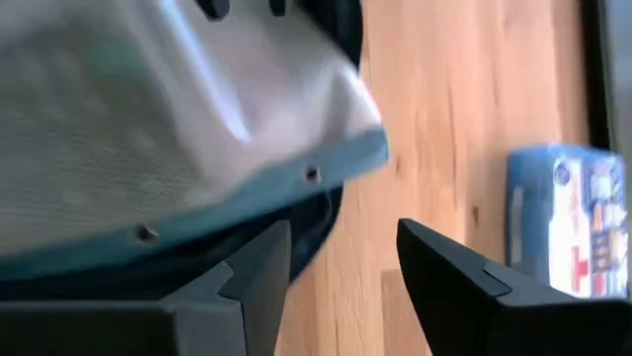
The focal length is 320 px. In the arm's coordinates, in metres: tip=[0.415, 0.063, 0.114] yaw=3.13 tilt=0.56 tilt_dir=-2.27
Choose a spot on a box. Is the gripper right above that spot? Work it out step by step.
Box: at (567, 211)
Spot straight below the gripper: (264, 215)
Error right in the image: about 0.285 m
Error up in the image: about 0.001 m
Image right, in the arm's axes = (cos(yaw), sin(yaw)) = (cos(3.13), sin(3.13)) = (-1.000, 0.012)
Image up, in the arm's axes = (-sin(yaw), cos(yaw)) = (-0.012, -1.000)
Move = error right * image right + error up * image up = 0.285 * (-1.000, 0.012) + 0.001 * (-0.012, -1.000) = (-0.285, 0.002) m
New position = tip + move = (0.415, 0.063) + (-0.285, 0.002) = (0.130, 0.065) m
Length of the move = sqrt((-0.285)^2 + 0.002^2) = 0.285 m
Lined up (within 0.02 m)? 0.285 >= 0.02, so no
